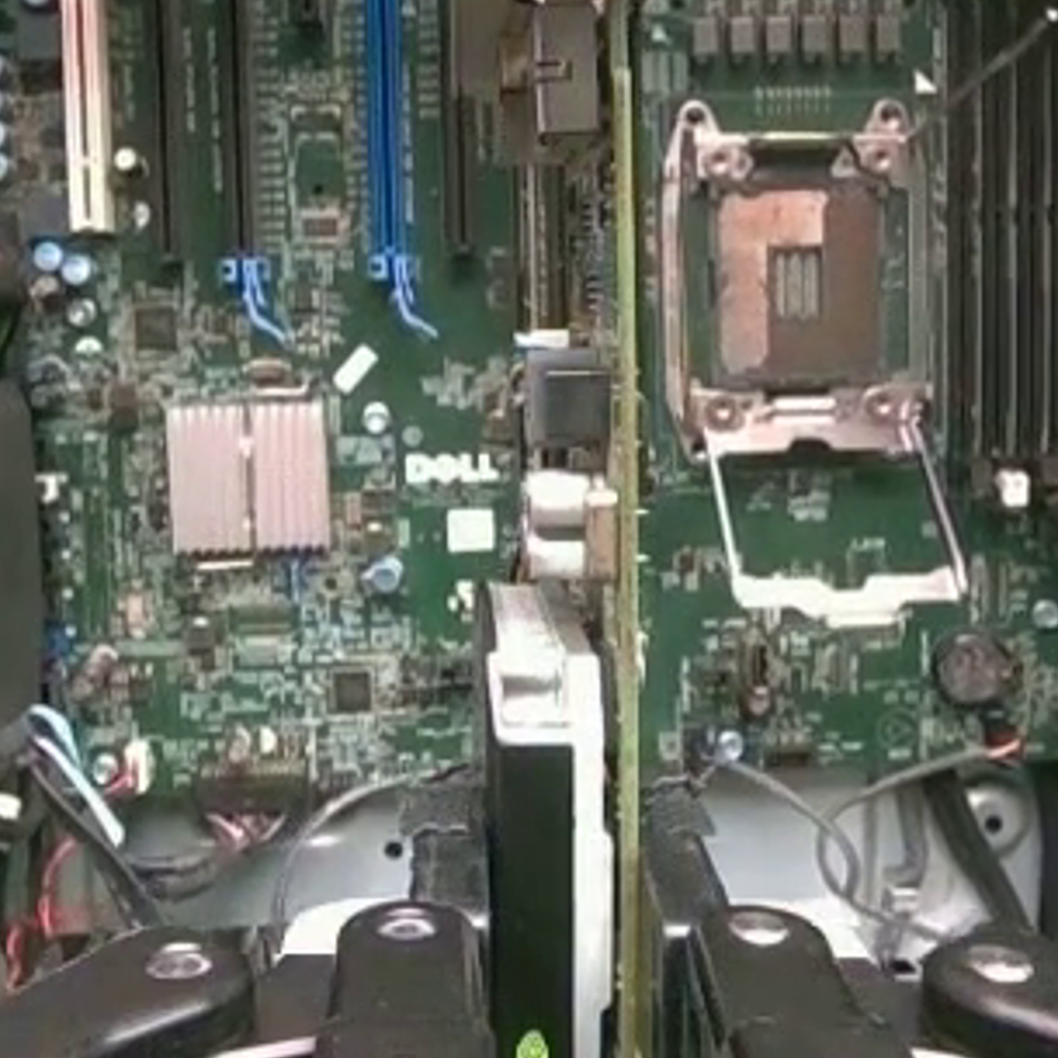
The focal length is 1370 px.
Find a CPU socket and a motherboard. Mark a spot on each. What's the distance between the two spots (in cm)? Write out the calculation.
CPU socket: at (792, 234), depth ~ 38.9 cm
Motherboard: at (327, 303), depth ~ 38.8 cm
Gap across the image ~ 13.4 cm
Depth gap = 38.9 - 38.8 = 0.1 cm
Distance = sqrt(gap across the image**2 + depth gap**2) = sqrt(13.4**2 + 0.1**2) = 13.4 cm
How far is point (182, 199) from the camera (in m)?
0.38
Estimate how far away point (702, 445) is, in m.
0.39
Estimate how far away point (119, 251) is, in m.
0.39
